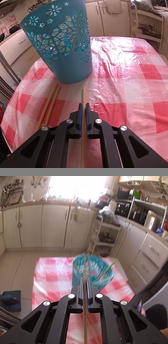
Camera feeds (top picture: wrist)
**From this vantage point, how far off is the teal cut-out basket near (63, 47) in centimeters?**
10.7 centimeters

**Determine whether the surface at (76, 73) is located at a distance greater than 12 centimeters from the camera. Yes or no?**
yes

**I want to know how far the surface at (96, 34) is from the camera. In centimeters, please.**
94.1 centimeters

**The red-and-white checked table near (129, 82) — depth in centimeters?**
14.1 centimeters

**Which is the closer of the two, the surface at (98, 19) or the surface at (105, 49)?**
the surface at (105, 49)

